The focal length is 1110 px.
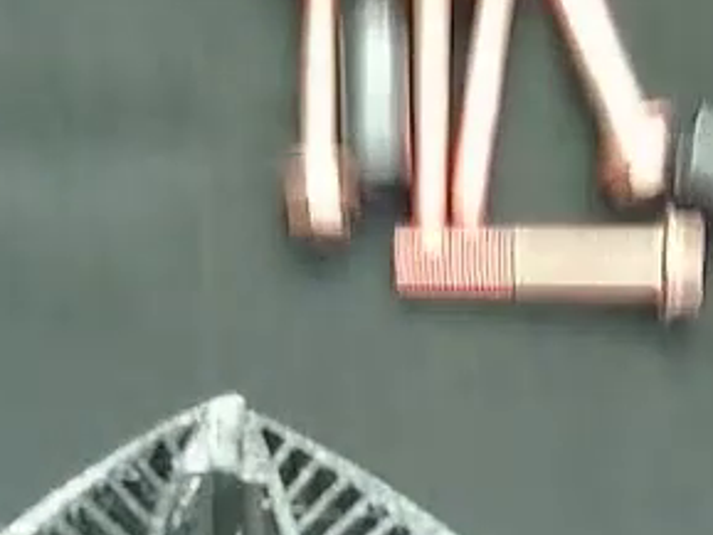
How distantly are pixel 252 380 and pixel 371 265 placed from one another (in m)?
0.042

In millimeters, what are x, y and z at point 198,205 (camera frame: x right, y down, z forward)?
(-42, -16, 295)

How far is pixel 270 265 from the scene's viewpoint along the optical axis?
28.8cm

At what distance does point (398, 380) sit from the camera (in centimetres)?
27.6

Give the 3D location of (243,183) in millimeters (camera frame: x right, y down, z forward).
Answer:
(-30, -22, 296)

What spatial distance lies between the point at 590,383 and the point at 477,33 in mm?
99

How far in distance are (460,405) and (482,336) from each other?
0.019 m

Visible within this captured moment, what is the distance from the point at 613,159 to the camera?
0.285m

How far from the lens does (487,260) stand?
0.918 feet

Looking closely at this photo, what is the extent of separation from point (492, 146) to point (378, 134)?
0.030 m

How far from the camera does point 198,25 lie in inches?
12.32

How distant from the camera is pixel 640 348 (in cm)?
27.4

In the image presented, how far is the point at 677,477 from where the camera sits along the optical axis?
263mm

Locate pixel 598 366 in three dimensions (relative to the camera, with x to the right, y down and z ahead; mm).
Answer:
(60, 24, 274)

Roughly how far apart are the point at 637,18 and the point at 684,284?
77 mm

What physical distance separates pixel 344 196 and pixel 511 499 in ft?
0.284

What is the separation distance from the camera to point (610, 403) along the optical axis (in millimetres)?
270

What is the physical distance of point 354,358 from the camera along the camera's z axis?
0.279 metres
